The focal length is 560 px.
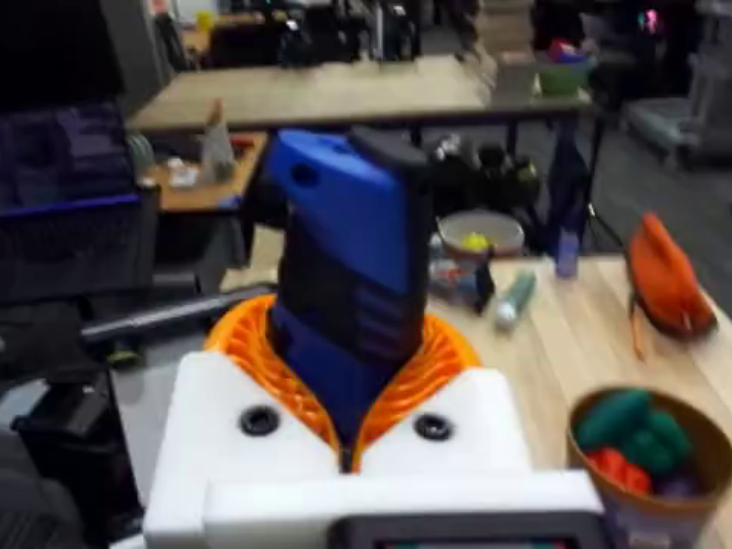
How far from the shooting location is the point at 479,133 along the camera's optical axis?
3890 millimetres

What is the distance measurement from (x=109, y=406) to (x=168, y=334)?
0.395 feet

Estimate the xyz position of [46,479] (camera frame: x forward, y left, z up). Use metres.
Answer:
(0.429, 0.253, -0.163)

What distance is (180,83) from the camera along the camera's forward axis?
277.9 cm

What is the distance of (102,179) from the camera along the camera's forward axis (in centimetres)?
109.3

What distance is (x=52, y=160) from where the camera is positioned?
106.5cm

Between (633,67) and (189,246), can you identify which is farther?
(633,67)

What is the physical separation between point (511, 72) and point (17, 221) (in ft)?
5.86

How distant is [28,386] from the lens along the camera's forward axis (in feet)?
1.45

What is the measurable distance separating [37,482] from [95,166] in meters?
0.80

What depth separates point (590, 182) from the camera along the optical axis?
8.142 ft

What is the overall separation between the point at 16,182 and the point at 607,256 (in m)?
2.44

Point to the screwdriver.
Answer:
(349, 246)

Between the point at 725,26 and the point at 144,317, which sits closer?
the point at 144,317

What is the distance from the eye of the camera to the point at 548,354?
771 mm

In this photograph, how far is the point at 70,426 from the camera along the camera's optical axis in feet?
1.34

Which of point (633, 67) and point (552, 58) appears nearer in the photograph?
point (552, 58)

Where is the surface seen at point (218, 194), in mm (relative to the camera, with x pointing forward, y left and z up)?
(1510, 405, 220)
